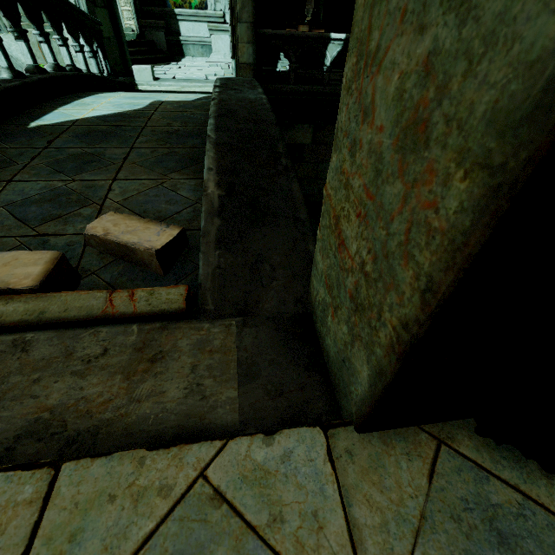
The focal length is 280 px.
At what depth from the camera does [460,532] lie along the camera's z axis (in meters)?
0.83

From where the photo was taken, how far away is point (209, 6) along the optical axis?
1126cm

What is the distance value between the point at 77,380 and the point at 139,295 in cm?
52

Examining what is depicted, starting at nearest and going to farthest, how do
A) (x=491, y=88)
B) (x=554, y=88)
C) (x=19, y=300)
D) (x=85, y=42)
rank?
(x=554, y=88)
(x=491, y=88)
(x=19, y=300)
(x=85, y=42)

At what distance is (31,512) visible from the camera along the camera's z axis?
0.82 m

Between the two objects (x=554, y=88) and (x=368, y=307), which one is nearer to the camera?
(x=554, y=88)

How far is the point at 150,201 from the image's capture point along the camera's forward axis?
2.51 meters

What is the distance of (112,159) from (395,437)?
350cm

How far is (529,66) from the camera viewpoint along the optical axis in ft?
1.19

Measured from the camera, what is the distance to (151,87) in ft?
25.2

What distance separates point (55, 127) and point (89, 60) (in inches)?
219

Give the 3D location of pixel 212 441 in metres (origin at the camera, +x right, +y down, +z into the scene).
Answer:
(-0.23, 0.57, 0.96)

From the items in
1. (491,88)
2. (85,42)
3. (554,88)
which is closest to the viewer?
(554,88)

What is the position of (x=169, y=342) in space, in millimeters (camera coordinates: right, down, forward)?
(-544, 325, 1397)

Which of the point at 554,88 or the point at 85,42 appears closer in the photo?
the point at 554,88

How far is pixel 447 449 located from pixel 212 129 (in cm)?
312

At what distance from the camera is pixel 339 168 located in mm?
1021

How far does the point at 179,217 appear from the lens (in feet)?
7.88

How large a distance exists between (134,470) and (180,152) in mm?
3192

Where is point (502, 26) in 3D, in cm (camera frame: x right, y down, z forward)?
(32, -36, 40)

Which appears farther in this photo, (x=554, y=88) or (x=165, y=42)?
(x=165, y=42)

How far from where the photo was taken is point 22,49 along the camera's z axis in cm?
444

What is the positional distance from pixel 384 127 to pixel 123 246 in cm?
187
